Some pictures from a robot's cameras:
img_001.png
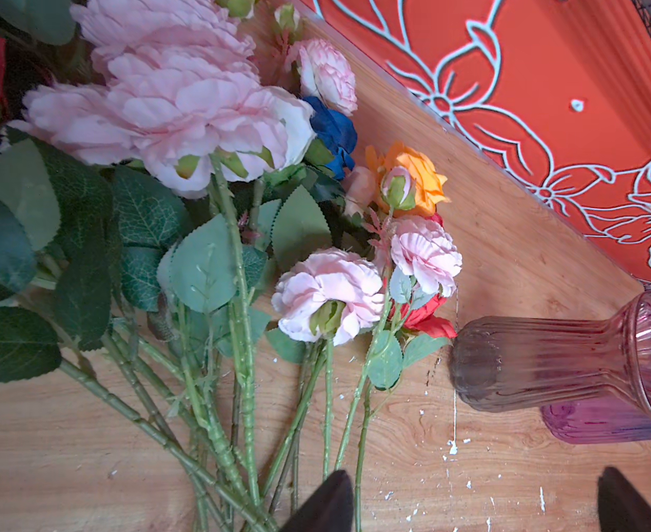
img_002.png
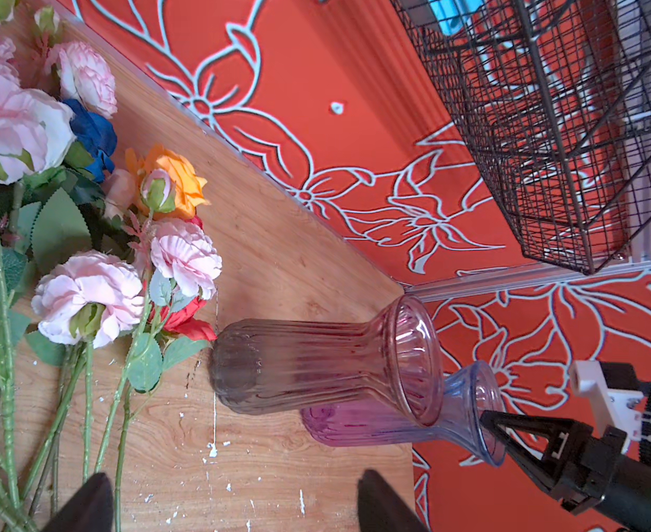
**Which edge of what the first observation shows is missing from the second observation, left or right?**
left

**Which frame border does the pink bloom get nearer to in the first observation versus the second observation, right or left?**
right

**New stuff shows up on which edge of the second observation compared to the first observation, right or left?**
right

